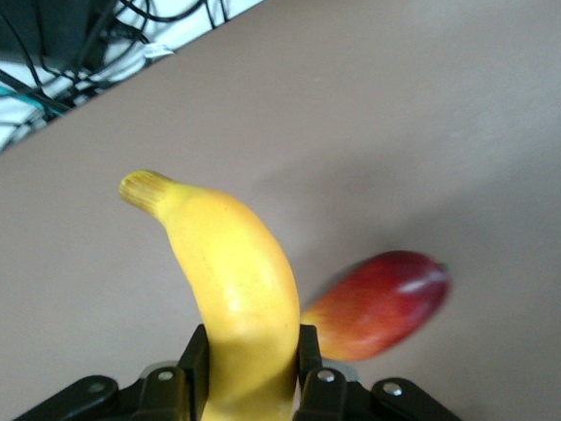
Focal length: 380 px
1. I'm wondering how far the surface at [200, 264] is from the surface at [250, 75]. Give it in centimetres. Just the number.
25.2
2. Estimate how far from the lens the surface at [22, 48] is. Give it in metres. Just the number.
0.360
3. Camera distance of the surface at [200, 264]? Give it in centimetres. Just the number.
14.0
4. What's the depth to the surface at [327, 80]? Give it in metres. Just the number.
0.339
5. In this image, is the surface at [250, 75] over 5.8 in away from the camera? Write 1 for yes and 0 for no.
1
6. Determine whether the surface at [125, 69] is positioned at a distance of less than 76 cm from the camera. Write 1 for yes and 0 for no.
1
